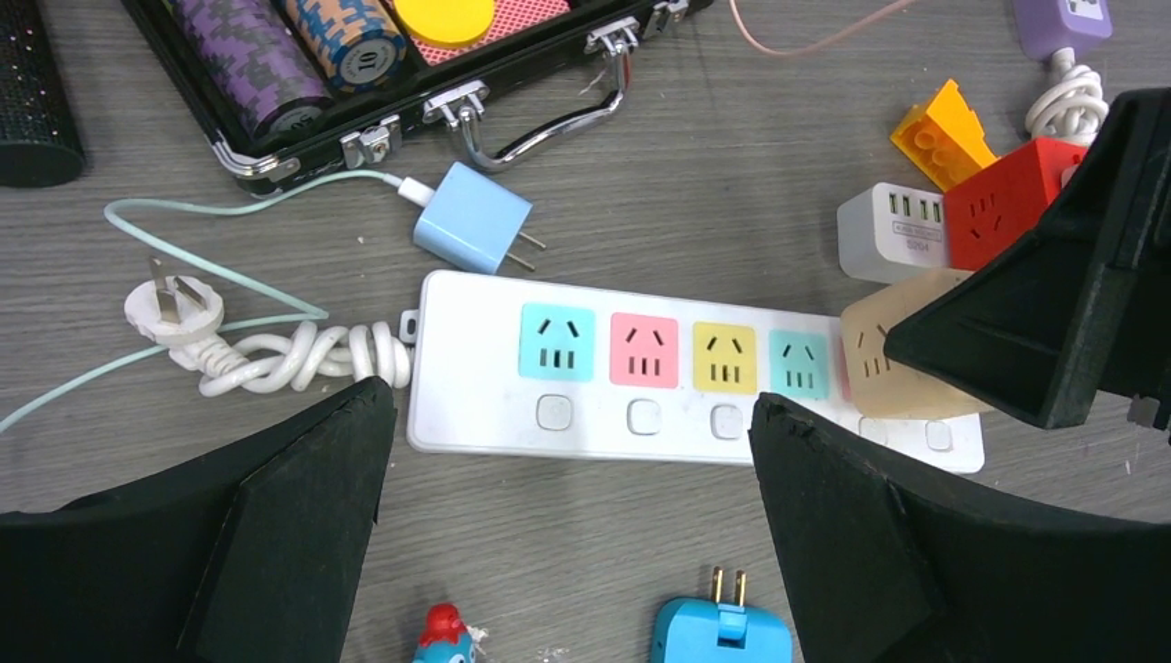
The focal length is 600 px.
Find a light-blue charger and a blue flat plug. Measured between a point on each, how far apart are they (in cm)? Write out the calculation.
Light-blue charger: pixel (474, 221), depth: about 27.5 cm
Blue flat plug: pixel (722, 629), depth: about 27.5 cm
Offset across the image: about 22.1 cm
Depth offset = 27.5 - 27.5 = 0.0 cm
Distance = sqrt(offset across the image^2 + depth offset^2) = sqrt(22.1^2 + 0.0^2) = 22.1 cm
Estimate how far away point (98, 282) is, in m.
0.252
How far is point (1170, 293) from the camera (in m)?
0.210
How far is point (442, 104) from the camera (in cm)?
27.3
